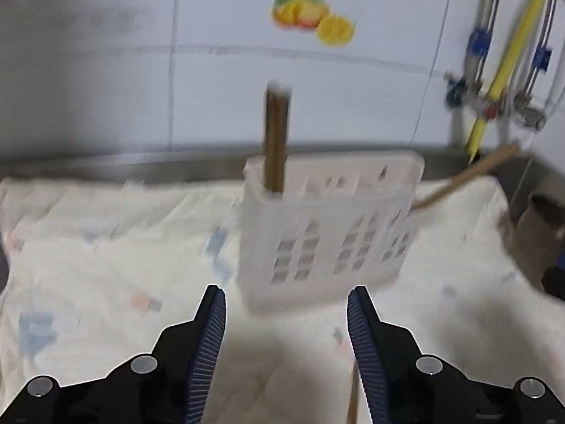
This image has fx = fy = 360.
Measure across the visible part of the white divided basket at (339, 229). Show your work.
Actual span ~ 14.7 cm
Opposite edges: (328, 154), (333, 298)
Span in pixels = sqrt((333 - 328)**2 + (298 - 154)**2) = 144 px
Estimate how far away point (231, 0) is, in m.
0.318
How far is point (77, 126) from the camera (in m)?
0.337
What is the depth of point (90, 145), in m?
0.354
